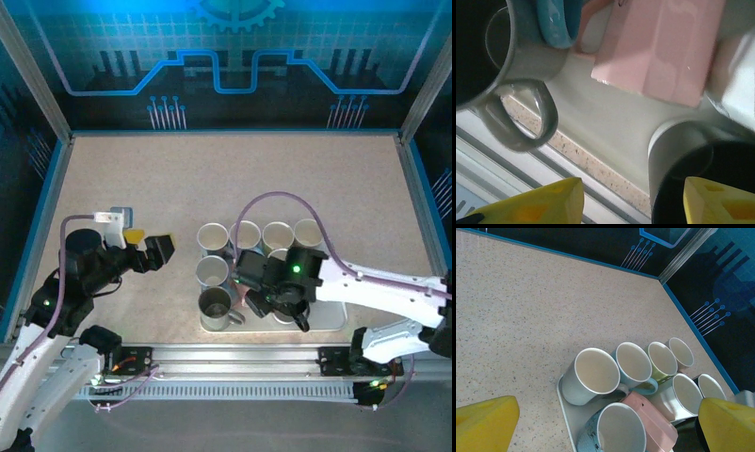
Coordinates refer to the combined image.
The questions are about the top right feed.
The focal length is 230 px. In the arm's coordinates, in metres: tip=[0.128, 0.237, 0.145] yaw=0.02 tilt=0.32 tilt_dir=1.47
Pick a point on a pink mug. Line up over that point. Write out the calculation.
Pink mug: pixel (668, 28)
Going straight down, the gripper lands at: (627, 118)
Gap right in the picture ≈ 0.022 m
Gap up in the picture ≈ 0.070 m
Picture right, in the arm's axes = (cos(yaw), sin(yaw)) = (cos(0.02), sin(0.02)) = (1.000, 0.020)
Picture up, in the arm's axes = (-sin(yaw), cos(yaw)) = (-0.020, 1.000)
Move = gap right * picture right + gap up * picture up = 0.022 * (1.000, 0.020) + 0.070 * (-0.020, 1.000) = (0.021, 0.070) m
Target = tip + move = (0.128, 0.237) + (0.021, 0.070) = (0.149, 0.307) m
Length of the move = sqrt(0.021^2 + 0.070^2) = 0.073 m
Already lined up (within 0.02 m)? 0.073 >= 0.02, so no
